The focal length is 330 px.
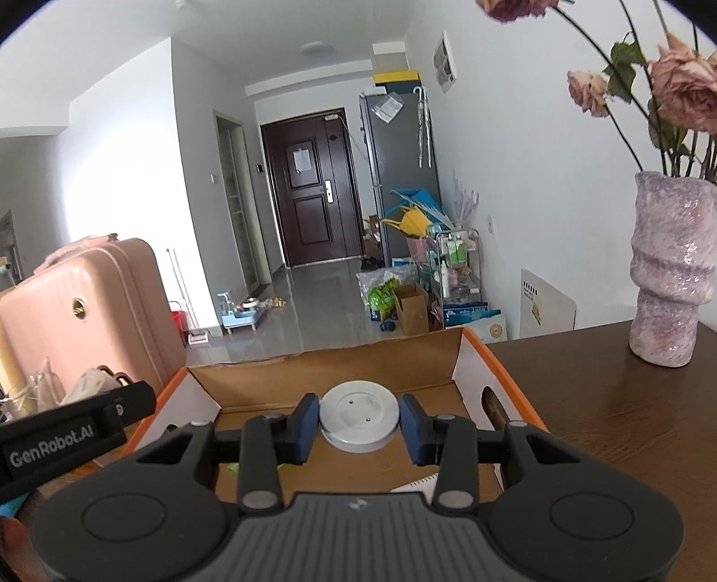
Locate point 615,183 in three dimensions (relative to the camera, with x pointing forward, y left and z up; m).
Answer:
(0.573, -0.618, 0.339)

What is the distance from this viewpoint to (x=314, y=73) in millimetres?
3362

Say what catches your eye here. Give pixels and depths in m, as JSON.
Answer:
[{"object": "white round disc", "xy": [359, 415], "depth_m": 0.123}, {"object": "dark wooden table", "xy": [604, 403], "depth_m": 0.282}]

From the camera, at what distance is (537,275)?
3.717ft

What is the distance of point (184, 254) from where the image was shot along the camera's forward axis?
2425 mm

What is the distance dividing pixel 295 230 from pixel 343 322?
239.6cm

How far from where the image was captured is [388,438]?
11.7 cm

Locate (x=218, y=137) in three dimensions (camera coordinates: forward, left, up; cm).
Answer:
(276.7, 142.8, 187.6)

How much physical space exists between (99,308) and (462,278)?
1.78m

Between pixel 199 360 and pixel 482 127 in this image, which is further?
pixel 199 360

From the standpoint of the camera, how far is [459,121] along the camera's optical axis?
1.67 meters

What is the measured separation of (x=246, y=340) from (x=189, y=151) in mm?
1693

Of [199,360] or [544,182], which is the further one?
[199,360]

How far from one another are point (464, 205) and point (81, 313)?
6.835 feet

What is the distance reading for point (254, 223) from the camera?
3.68 metres

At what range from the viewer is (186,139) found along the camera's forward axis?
2.17 m

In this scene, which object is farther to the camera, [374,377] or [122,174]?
[122,174]

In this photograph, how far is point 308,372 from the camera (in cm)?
36.2
